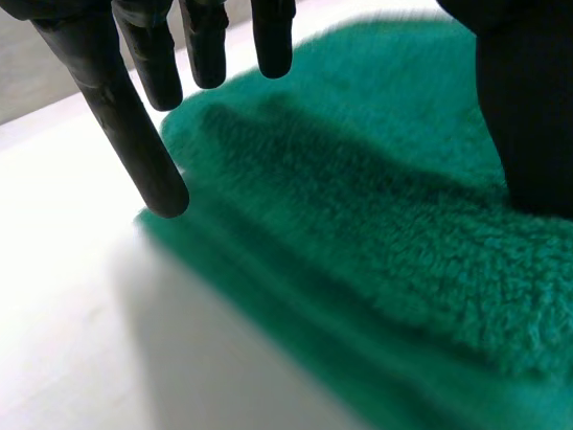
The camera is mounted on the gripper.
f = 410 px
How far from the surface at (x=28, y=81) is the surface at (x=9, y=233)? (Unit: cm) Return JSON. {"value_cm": 39.5}
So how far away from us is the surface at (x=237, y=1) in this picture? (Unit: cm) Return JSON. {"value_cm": 67.6}
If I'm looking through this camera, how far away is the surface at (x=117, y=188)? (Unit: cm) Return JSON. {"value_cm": 27.4}
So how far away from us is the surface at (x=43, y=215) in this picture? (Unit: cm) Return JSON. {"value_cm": 27.2}
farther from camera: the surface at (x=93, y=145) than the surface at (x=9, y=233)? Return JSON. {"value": true}
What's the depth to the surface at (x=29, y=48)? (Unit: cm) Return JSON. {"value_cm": 54.7}
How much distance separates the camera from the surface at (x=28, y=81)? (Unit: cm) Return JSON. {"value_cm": 55.9}
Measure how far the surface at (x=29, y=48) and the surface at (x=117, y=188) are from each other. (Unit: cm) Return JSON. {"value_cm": 41.2}
